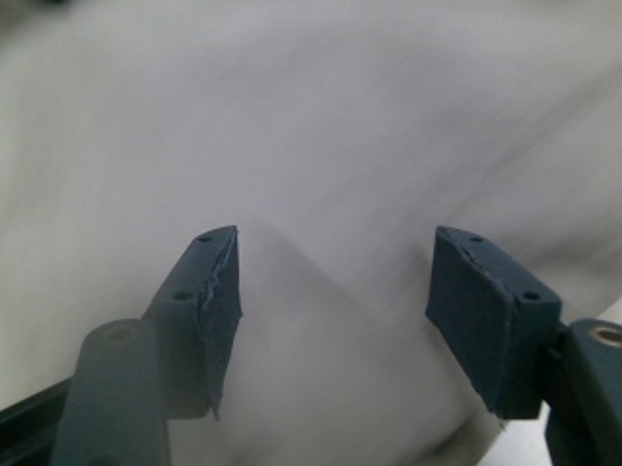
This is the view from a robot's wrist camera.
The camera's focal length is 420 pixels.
From where this photo was taken, how far away is pixel (x=179, y=142)? Around 15.3 cm
From where this photo was taken, how far away is pixel (x=100, y=332)? Around 6.5 cm
From where this photo was taken, how far away is pixel (x=475, y=237)? Around 9.5 cm
From where this photo was taken, how far away is pixel (x=346, y=39)? Around 15.9 cm
From where this photo was taken, how far away is pixel (x=366, y=197)? Around 12.6 cm
